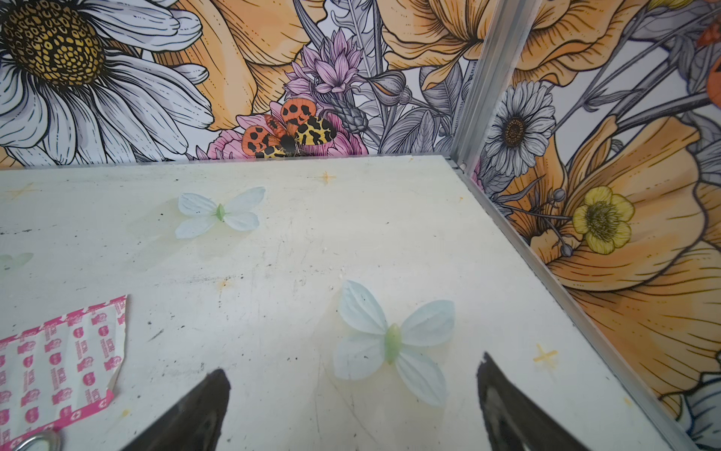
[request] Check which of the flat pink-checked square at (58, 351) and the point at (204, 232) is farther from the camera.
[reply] Probably the point at (204, 232).
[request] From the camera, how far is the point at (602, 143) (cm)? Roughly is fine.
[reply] About 26 cm.
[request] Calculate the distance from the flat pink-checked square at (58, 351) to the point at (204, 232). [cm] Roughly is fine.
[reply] Around 14 cm.
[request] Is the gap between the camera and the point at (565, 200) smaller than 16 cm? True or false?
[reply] false
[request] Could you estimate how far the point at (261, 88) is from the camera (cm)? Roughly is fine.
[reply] It's 36 cm away.
